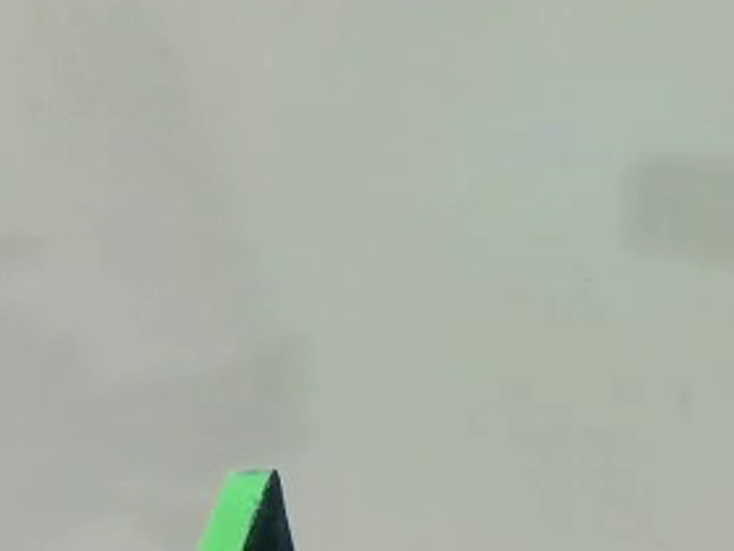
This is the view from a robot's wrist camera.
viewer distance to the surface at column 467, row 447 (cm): 37.0
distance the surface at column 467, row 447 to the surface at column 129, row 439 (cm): 16.3
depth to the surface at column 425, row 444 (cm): 37.6
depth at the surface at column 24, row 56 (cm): 40.5
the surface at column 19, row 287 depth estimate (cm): 43.6
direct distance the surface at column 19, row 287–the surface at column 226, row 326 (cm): 11.5
